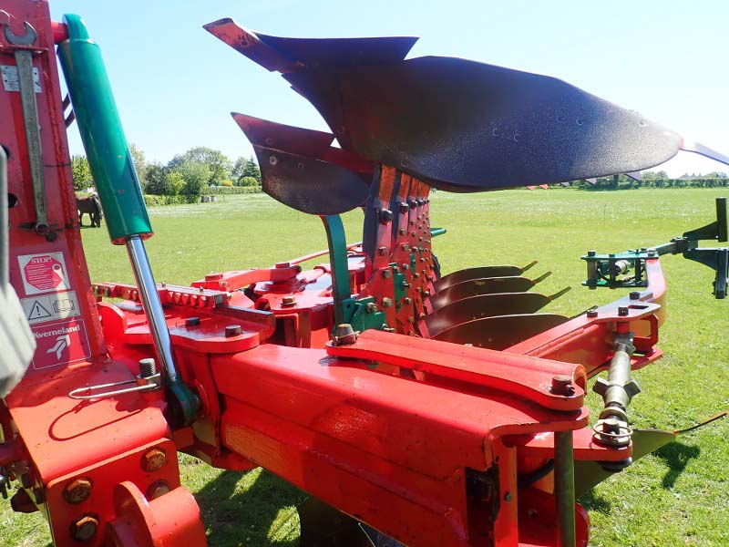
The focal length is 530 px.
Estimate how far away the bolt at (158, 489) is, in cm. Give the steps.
Opposite edges: (146, 495), (168, 483)
True span ≈ 4.6 cm
Span in the image = sqrt((168 - 146)^2 + (495 - 483)^2) = 25 px
Distance from the camera = focal length * true span / span in the image = 530 * 4.6 / 25 = 97.5 cm
